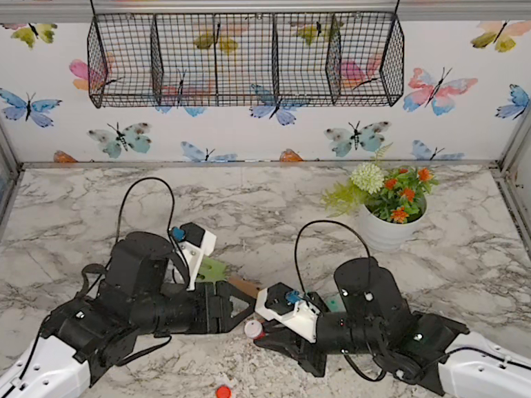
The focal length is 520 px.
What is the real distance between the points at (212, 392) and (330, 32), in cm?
68.7
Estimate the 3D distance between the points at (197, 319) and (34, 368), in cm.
21.6
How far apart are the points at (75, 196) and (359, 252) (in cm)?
64.2
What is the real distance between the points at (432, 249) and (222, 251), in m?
0.439
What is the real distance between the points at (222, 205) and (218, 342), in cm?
32.8
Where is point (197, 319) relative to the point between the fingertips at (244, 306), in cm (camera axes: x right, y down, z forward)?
-6.1, 0.1, -8.3
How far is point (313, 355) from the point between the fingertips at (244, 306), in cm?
11.9
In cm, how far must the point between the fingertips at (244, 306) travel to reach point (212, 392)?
23.3
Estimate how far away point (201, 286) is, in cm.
65.7
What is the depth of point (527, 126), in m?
1.165
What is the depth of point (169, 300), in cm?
64.6
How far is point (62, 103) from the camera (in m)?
1.145
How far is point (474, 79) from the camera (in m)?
1.105
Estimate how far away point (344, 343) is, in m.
0.671
